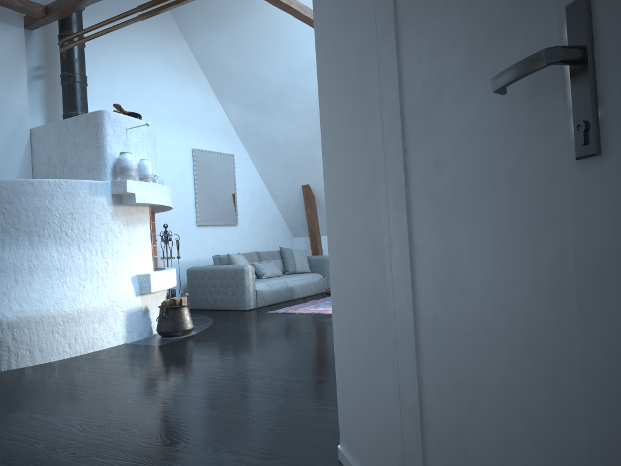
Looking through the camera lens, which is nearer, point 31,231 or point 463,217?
point 463,217

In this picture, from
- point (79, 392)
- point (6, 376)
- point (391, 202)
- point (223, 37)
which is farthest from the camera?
point (223, 37)

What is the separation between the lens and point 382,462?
1693 millimetres

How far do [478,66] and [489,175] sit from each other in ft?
0.68

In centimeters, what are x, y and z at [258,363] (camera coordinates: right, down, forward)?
(-39, 97, 402)

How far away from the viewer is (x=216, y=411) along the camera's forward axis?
2919 mm

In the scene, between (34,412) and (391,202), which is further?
(34,412)

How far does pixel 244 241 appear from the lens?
926 cm

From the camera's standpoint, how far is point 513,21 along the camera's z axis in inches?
35.0

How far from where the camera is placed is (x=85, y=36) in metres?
6.79

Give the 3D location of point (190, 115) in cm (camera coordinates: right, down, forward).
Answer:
(-185, -181, 832)

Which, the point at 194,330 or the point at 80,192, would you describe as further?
the point at 194,330

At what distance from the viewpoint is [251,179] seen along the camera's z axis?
9522 millimetres

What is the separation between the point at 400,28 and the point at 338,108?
0.61m

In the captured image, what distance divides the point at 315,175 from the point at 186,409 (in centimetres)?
660

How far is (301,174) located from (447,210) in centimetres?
826

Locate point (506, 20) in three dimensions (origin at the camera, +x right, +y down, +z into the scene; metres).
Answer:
(0.33, -0.36, 0.91)

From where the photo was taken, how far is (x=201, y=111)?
28.0ft

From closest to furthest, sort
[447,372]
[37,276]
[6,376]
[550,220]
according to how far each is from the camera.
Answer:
[550,220]
[447,372]
[6,376]
[37,276]

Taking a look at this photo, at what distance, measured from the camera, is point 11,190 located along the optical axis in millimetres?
4739

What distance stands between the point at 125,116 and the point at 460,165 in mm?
5115

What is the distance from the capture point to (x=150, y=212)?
19.0 ft

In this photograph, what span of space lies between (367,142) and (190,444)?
5.37ft
